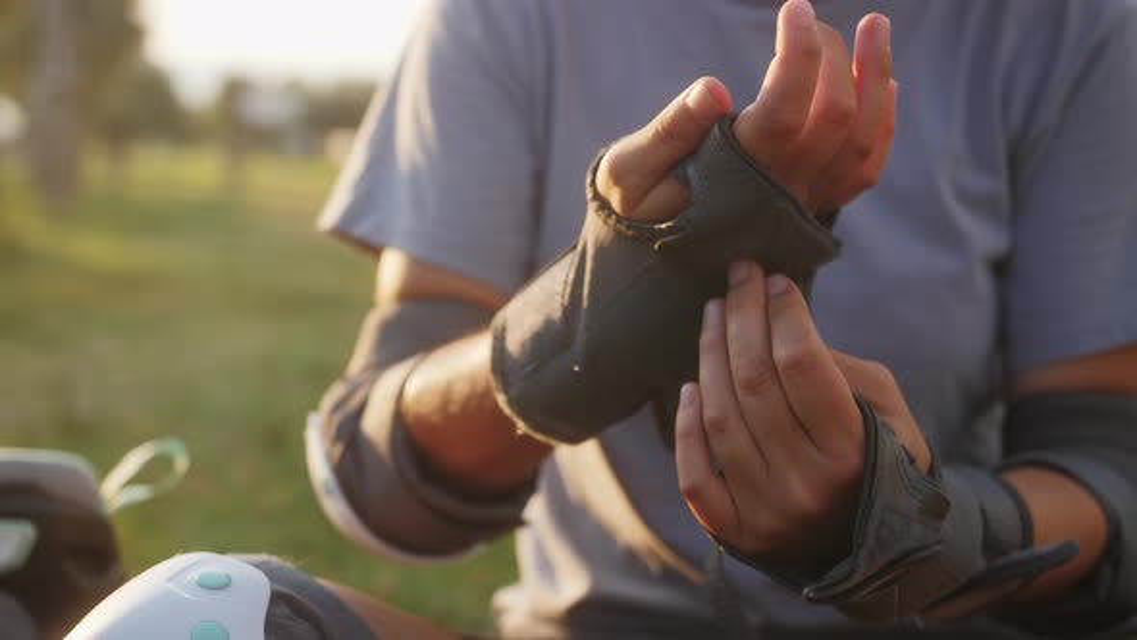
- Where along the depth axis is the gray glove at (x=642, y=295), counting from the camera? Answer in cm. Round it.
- 94 centimetres.
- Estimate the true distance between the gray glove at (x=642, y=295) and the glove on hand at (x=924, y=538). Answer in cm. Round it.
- 15 centimetres.
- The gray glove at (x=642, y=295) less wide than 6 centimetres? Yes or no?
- No.
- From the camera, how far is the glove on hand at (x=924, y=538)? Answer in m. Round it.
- 0.94 metres.
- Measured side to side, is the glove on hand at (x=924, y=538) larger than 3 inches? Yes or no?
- Yes.
